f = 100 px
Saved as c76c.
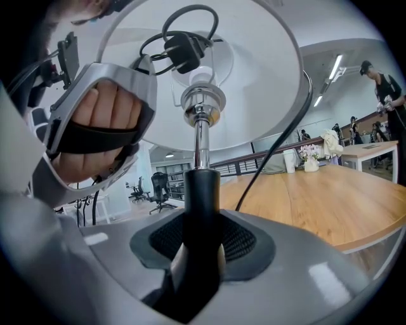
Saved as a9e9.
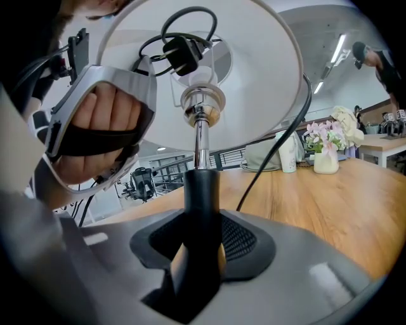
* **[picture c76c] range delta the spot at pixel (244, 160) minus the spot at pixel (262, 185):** 61cm
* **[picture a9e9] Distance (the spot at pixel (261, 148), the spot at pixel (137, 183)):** 229cm
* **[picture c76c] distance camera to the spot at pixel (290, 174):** 59cm
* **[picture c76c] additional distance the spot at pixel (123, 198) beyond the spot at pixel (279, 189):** 218cm
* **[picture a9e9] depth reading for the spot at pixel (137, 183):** 183cm
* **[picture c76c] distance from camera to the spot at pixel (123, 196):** 262cm
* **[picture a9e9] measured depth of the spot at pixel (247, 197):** 29cm
